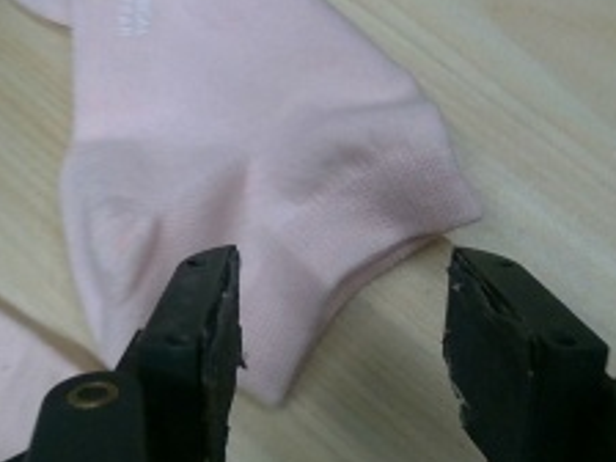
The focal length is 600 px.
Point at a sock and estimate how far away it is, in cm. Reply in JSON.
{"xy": [259, 141], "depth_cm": 12.1}
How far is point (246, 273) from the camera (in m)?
0.117
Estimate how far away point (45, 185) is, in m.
0.146
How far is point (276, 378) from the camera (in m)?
0.131
